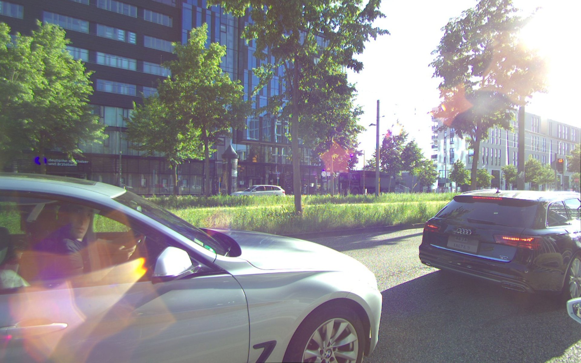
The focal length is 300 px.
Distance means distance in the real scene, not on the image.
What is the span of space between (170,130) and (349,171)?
28.8 m

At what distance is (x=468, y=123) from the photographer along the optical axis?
1528 centimetres

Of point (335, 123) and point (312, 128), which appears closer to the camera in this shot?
point (312, 128)

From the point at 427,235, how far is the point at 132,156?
137ft

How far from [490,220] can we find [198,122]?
55.1 feet

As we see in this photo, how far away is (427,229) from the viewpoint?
471 centimetres

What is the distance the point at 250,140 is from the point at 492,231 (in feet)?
147

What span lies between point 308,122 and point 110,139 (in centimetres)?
2961

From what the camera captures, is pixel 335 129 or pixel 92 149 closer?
pixel 335 129

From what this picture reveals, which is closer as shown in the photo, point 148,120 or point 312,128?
point 312,128

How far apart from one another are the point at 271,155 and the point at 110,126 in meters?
26.1

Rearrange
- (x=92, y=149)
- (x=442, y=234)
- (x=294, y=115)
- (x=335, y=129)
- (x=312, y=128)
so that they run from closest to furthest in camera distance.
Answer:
(x=442, y=234) < (x=294, y=115) < (x=312, y=128) < (x=335, y=129) < (x=92, y=149)

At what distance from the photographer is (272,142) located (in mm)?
49101

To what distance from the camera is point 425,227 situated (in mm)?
4635

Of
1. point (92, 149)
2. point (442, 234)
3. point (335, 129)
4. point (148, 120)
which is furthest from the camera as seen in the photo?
point (92, 149)

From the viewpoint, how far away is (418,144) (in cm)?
2895

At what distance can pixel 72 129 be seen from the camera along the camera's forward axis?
2351 cm

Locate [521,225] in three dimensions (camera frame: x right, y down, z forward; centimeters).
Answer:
(292, 52, 381)

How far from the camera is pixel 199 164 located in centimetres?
4368

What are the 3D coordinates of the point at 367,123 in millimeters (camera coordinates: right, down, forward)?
(6909, -5337, 27622)

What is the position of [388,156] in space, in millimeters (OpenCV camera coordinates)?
(13419, -3610, 41685)

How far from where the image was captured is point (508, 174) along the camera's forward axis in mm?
62361

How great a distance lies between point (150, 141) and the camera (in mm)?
26997
